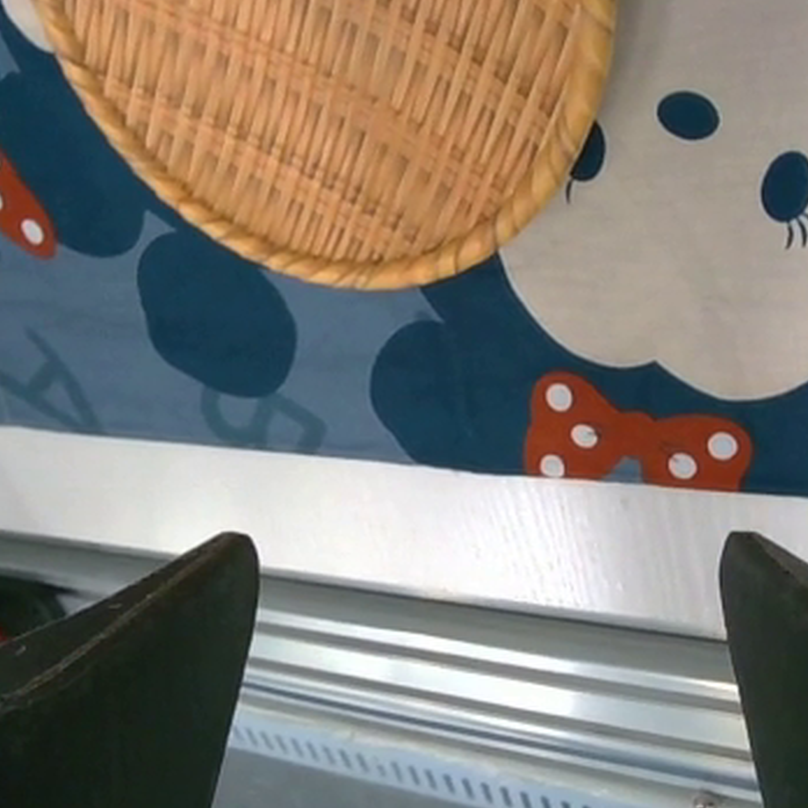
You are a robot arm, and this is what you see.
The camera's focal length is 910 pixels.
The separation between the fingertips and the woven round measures 17 centimetres.
